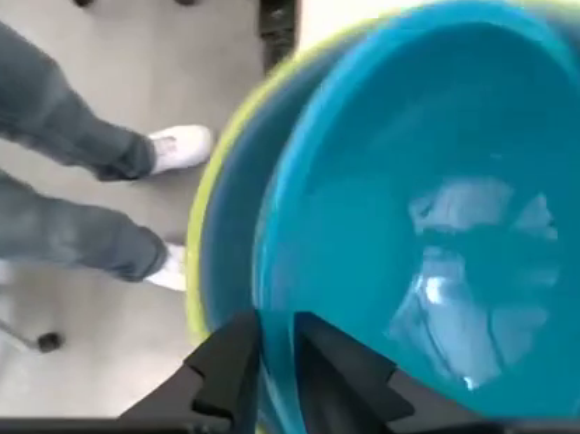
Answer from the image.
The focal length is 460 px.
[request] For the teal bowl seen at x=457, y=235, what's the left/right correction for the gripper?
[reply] Right 6.8 cm
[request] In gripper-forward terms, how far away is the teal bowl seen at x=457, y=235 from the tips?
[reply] 5.4 cm
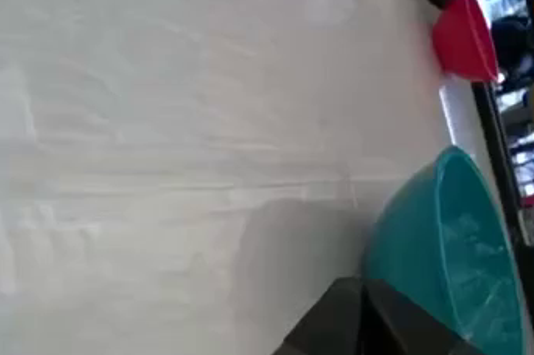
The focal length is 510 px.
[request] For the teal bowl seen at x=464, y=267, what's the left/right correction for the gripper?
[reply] Right 9.5 cm
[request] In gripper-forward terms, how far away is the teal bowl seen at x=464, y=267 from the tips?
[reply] 22.4 cm
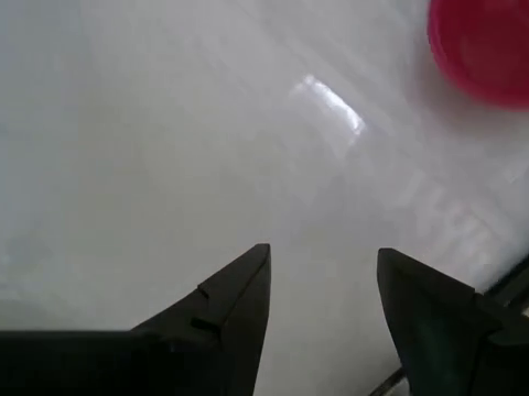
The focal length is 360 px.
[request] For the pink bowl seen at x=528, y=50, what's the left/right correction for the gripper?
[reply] Right 15.0 cm
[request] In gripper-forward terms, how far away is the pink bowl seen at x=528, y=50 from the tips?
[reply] 16.2 cm
